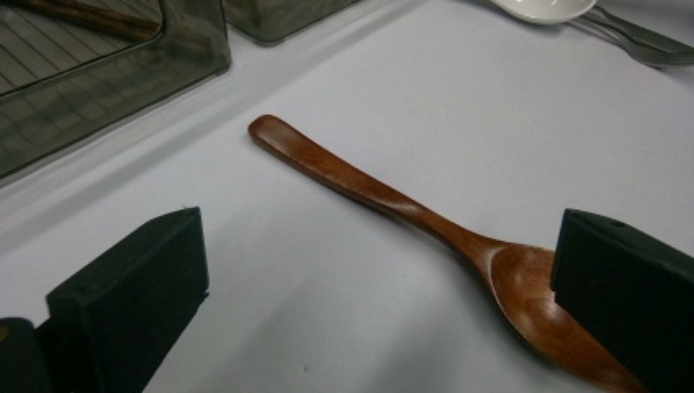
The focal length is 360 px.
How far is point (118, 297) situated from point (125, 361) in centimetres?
1.1

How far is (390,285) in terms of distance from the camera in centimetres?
12.9

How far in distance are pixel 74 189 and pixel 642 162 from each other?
0.264m

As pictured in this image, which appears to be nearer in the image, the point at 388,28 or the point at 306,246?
the point at 306,246

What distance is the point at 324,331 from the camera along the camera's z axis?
0.117 meters

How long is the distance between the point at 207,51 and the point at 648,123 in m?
0.245

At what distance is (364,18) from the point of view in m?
0.241

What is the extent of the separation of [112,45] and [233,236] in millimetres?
147

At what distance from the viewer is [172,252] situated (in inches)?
2.81

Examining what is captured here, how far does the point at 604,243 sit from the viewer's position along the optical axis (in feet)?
0.231

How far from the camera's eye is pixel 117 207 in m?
0.139

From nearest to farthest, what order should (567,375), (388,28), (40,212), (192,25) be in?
(567,375) → (40,212) → (192,25) → (388,28)

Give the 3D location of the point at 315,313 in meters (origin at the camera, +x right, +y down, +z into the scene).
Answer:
(-0.010, 0.040, 0.120)

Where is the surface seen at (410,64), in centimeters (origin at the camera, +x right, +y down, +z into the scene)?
(3.9, -7.9, 21.3)

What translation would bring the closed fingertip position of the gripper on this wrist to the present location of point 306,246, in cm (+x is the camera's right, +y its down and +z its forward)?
(-2.5, 1.3, 2.3)

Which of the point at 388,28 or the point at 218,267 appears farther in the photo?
the point at 388,28

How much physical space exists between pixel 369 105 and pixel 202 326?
0.130m

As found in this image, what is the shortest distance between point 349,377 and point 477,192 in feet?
0.311

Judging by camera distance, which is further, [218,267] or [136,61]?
[136,61]

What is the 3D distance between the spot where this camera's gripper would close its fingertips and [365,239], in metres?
0.029

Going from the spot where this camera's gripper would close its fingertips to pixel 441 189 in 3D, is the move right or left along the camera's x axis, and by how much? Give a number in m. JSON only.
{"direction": "right", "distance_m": 0.032}

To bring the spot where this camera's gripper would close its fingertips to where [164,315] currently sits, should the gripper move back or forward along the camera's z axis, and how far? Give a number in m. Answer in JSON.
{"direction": "back", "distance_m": 0.043}

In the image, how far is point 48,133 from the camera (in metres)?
0.143

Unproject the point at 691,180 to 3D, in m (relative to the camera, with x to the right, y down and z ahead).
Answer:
(0.170, -0.007, 0.174)

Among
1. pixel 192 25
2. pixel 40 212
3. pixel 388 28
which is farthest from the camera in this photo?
pixel 388 28

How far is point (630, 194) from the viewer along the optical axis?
165 mm

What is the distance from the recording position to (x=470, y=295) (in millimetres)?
129
